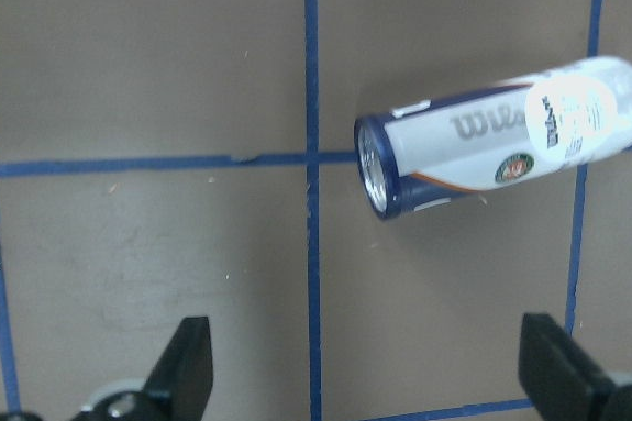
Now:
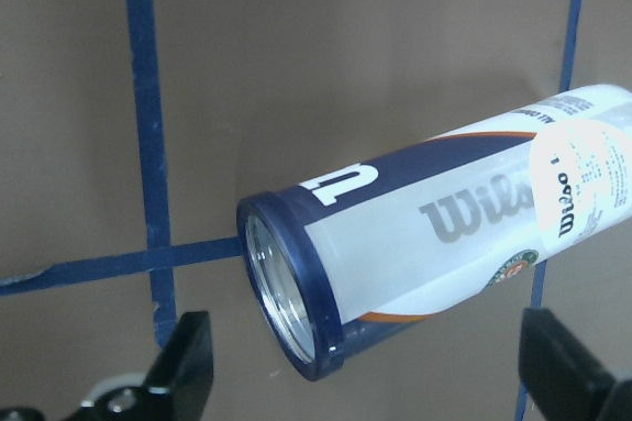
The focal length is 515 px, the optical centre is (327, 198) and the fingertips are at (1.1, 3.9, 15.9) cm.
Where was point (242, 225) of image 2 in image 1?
[356, 139]
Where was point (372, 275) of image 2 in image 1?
[417, 152]
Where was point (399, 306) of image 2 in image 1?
[434, 172]
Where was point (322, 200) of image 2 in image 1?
[396, 116]
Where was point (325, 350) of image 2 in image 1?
[391, 198]
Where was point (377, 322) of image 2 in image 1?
[421, 183]
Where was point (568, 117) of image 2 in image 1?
[563, 74]
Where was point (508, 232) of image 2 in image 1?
[506, 138]
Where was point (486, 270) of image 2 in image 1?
[492, 161]
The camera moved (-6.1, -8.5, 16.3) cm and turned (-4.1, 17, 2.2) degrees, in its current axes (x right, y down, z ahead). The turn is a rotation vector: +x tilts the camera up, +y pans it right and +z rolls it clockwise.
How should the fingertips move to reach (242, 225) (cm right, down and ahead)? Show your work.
In image 1: (356, 139)
Lens distortion: small
With the camera's turn undone = (356, 139) rotated by (4.1, -17, -2.2) degrees = (197, 101)
Disparity in y = 101 - 225 = -124 px
Pixels from centre = 101 - 198 = -97 px
Depth = (focal length * move down - pixels from centre * move ahead) / disparity = (515 * (-8.5) - (-97) * 16.3) / (-124) = (-4377.5 - (-1581.1)) / (-124) = -2796.4 / (-124) = 22.6 cm
Right of the camera = (x - centre x) * depth / focal length = (242 - 327) * 22.6 / 515 = -3.7 cm
Down from the camera = (y - centre y) * depth / focal length = (225 - 198) * 22.6 / 515 = 1.2 cm
Offset = (right, down, depth) - fingertips = (-3.7, 1.2, 22.6) - (1.1, 3.9, 15.9) = (-4.8, -2.7, 6.7) cm
If I closed now, would that point be between the fingertips? no
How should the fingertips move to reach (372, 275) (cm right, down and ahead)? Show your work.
In image 1: (417, 152)
Lens distortion: small
With the camera's turn undone = (417, 152) rotated by (4.1, -17, -2.2) degrees = (260, 114)
Disparity in y = 114 - 275 = -161 px
Pixels from centre = 114 - 198 = -84 px
Depth = (focal length * move down - pixels from centre * move ahead) / disparity = (515 * (-8.5) - (-84) * 16.3) / (-161) = (-4377.5 - (-1369.2)) / (-161) = -3008.3 / (-161) = 18.7 cm
Right of the camera = (x - centre x) * depth / focal length = (372 - 327) * 18.7 / 515 = 1.6 cm
Down from the camera = (y - centre y) * depth / focal length = (275 - 198) * 18.7 / 515 = 2.8 cm
Offset = (right, down, depth) - fingertips = (1.6, 2.8, 18.7) - (1.1, 3.9, 15.9) = (0.5, -1.1, 2.8) cm
If I closed now, would that point be between the fingertips? no
